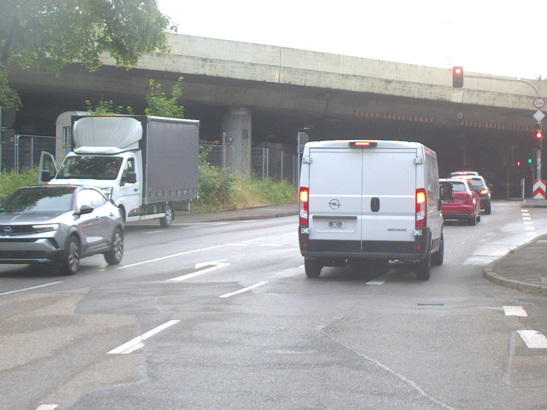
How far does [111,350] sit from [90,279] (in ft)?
30.6

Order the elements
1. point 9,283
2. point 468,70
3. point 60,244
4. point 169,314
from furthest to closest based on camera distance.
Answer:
point 468,70 → point 60,244 → point 9,283 → point 169,314

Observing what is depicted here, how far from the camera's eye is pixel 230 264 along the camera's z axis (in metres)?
25.1

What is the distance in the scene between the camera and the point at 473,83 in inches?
2493

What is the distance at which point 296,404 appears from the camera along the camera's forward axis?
9.44 metres

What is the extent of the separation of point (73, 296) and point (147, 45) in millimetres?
16510

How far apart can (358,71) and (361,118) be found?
7.16 m

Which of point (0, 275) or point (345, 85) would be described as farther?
point (345, 85)

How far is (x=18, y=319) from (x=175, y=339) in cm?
266

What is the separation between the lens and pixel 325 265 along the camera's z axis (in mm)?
21321

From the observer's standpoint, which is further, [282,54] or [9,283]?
[282,54]

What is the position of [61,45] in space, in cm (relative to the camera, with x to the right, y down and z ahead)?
(-574, -428, 3584)

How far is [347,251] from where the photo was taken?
67.6 ft

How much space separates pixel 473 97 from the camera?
71.7 meters

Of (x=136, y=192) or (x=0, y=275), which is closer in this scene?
(x=0, y=275)

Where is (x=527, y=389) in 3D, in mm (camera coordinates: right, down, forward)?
(1985, 1431, 10444)

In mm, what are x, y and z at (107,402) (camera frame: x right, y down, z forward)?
(-1182, 1400, 9473)

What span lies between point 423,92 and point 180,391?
199ft

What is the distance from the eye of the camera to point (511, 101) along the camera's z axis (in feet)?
242

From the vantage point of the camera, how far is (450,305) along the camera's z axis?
1745 cm

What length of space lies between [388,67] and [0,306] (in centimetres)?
5260

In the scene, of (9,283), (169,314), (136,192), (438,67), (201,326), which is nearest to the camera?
(201,326)

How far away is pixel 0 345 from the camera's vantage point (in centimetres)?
1276
